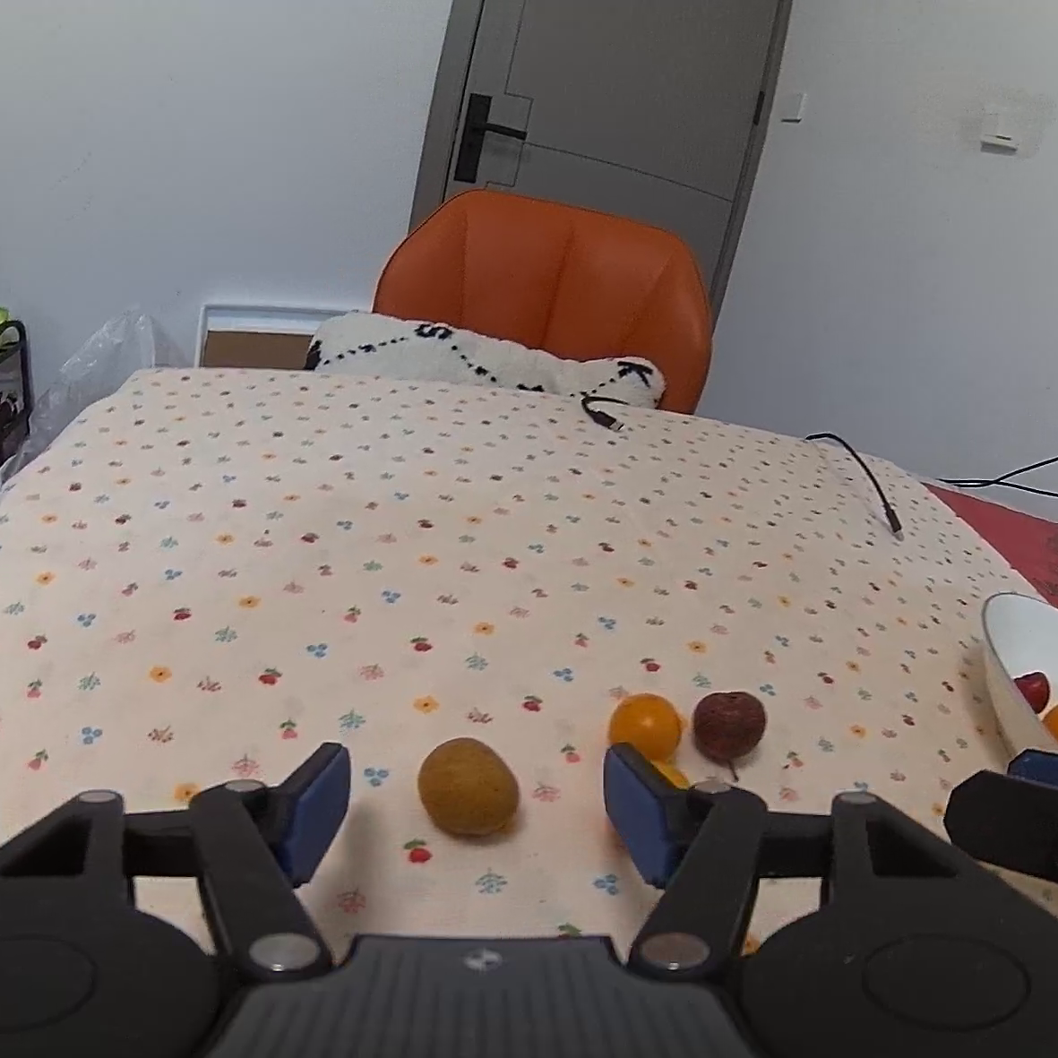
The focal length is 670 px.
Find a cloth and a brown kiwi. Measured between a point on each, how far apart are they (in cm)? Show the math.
Cloth: at (399, 538), depth ~ 29.6 cm
Brown kiwi: at (468, 787), depth ~ 16.7 cm
Difference in the image plane ~ 8.2 cm
Depth difference = 29.6 - 16.7 = 12.9 cm
Straight-line distance = sqrt(difference in the image plane**2 + depth difference**2) = sqrt(8.2**2 + 12.9**2) = 15.3 cm
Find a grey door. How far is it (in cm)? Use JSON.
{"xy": [623, 99], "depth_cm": 130.0}
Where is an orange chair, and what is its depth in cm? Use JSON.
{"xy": [551, 270], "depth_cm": 88.7}
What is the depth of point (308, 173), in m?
1.31
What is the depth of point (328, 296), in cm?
150.7
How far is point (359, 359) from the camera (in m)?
0.80
